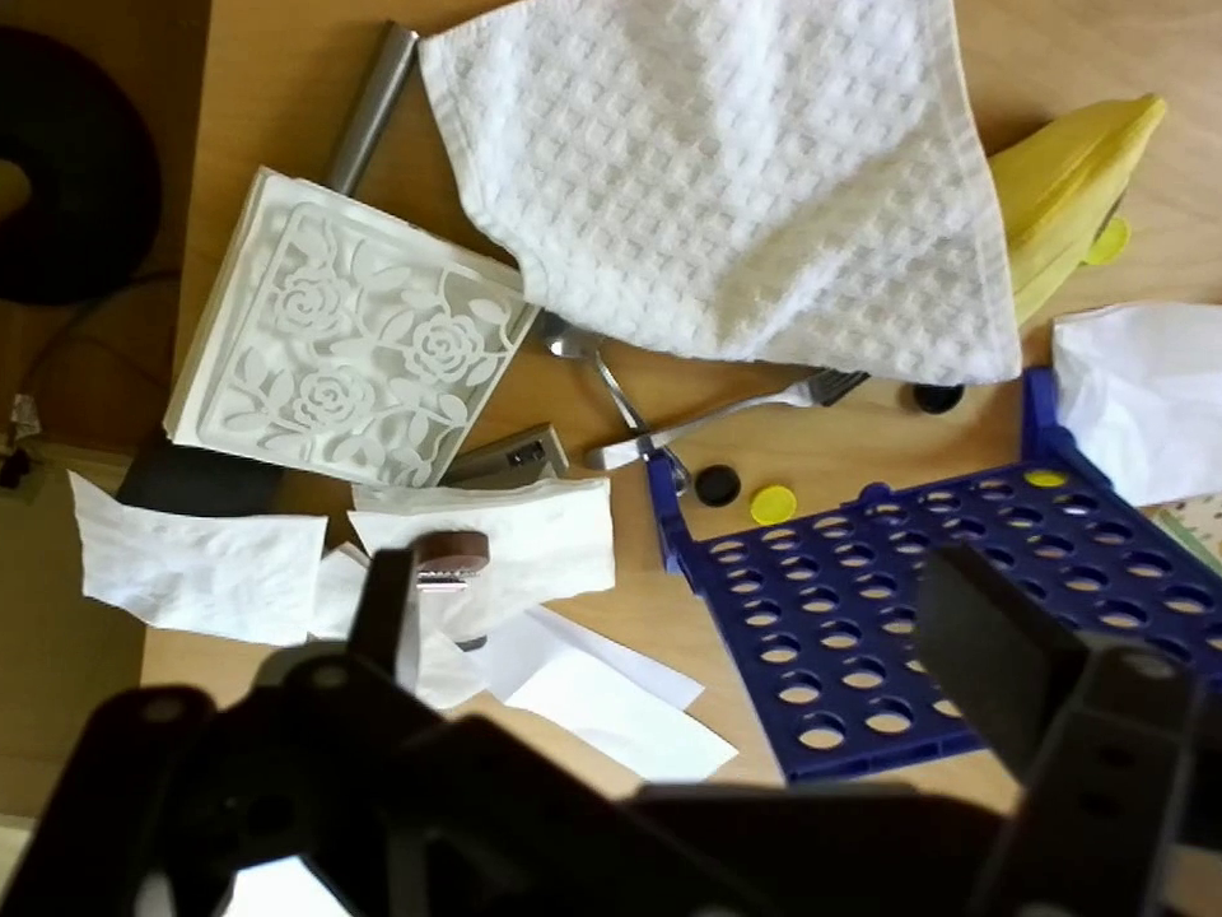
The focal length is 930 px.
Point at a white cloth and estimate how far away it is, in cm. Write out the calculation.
Pixel: (735, 177)
Edges: (458, 193), (996, 193)
Span in the image = 996 - 458 = 538 px
Physical span ≈ 30.5 cm
Distance from the camera = focal length * physical span / span in the image = 930 * 30.5 / 538 = 52.7 cm
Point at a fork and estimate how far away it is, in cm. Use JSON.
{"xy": [722, 414], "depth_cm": 64.1}
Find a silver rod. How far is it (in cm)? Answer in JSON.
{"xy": [372, 108], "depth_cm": 50.6}
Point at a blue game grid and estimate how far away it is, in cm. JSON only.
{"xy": [886, 613], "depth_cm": 52.0}
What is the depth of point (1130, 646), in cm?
12.0
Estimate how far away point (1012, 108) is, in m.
0.55
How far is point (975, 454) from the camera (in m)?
0.68
